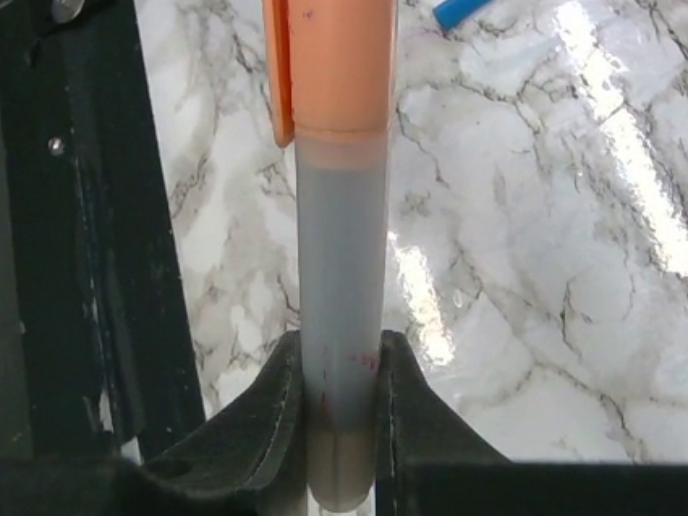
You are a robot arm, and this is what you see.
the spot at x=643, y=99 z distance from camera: 0.270 m
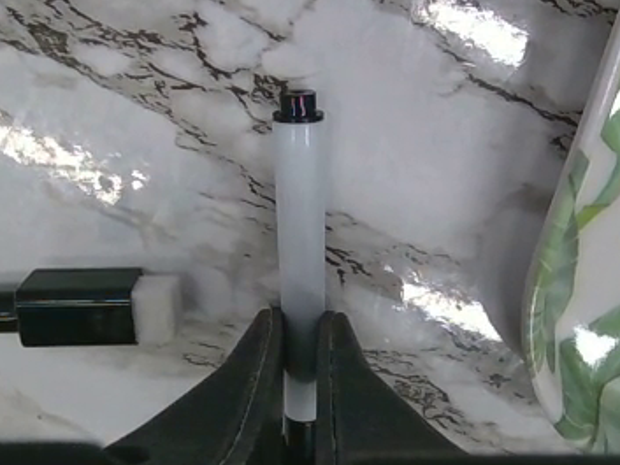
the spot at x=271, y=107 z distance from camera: 0.135 m
